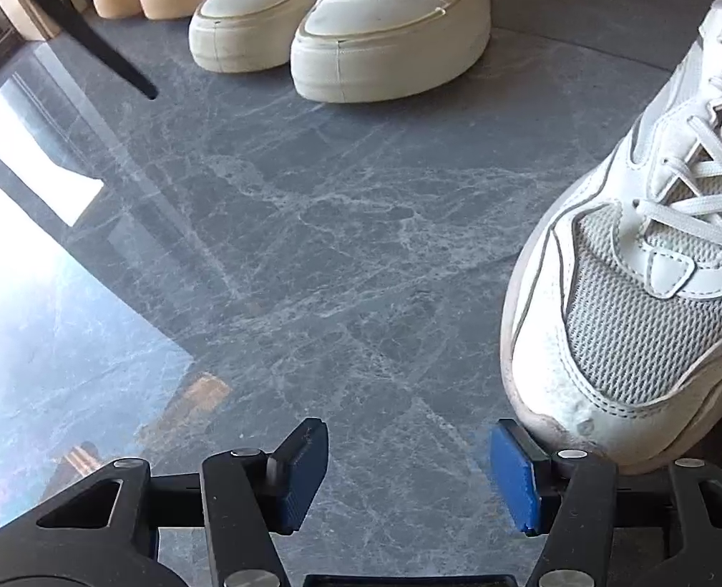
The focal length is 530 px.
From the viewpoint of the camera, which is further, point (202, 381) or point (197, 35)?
point (197, 35)

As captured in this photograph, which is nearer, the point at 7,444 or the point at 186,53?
the point at 7,444

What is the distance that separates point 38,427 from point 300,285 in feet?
0.553

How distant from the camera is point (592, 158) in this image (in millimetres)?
233

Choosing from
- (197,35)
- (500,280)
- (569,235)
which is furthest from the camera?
(197,35)

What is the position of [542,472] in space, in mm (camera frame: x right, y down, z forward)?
(33, 33, 89)

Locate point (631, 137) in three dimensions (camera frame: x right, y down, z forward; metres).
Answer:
(0.099, -0.059, 0.173)

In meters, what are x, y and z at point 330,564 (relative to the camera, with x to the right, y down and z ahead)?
(-0.013, 0.102, 0.182)

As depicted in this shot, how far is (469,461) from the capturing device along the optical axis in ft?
0.610

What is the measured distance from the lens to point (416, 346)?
0.212 metres

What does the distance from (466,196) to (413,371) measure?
87 mm

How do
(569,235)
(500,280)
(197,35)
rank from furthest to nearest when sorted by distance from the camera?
(197,35)
(500,280)
(569,235)

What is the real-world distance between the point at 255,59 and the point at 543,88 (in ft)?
0.576

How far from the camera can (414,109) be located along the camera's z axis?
0.275 metres

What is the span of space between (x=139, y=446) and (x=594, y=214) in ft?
0.696

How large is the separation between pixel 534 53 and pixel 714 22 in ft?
0.463

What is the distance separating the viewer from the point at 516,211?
9.02 inches

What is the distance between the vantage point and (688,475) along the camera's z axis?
2.89 inches

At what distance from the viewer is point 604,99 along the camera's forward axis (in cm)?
25.0

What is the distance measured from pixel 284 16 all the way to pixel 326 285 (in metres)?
0.181

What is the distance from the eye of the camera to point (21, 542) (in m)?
0.058

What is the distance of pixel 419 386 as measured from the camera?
20.4cm

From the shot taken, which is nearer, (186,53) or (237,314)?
(237,314)
